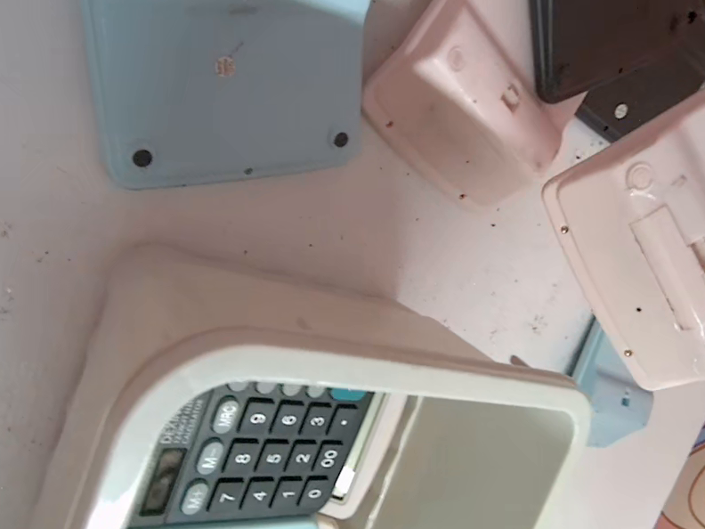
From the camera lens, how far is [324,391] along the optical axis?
32.3cm

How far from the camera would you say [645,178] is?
25.1 centimetres

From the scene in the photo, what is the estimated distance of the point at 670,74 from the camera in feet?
1.270

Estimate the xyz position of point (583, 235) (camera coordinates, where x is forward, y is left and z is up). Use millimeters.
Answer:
(278, -114, 13)

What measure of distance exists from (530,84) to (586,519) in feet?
1.565

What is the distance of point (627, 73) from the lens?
345 millimetres

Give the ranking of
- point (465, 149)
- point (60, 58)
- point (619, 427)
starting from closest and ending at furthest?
point (60, 58) < point (465, 149) < point (619, 427)

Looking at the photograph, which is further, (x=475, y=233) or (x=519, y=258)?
(x=519, y=258)

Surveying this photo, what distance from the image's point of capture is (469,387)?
0.224 meters

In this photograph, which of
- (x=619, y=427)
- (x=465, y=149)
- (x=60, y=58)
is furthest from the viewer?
(x=619, y=427)

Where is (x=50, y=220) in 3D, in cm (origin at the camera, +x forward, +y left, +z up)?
(28.1, 12.5, 1.8)

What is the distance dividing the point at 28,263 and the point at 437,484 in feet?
0.745

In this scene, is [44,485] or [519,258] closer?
[44,485]

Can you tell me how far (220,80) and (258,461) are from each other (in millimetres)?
174

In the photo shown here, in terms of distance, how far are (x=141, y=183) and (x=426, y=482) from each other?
0.698 ft

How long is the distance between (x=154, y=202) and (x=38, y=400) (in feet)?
0.333

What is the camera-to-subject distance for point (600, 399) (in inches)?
19.19

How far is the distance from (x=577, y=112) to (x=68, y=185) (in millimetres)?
301

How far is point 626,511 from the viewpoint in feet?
2.141

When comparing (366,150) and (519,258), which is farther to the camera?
(519,258)

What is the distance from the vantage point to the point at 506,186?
1.162 feet

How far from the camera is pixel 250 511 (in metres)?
0.326

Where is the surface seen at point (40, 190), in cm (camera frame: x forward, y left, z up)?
(27.5, 12.6, 2.9)
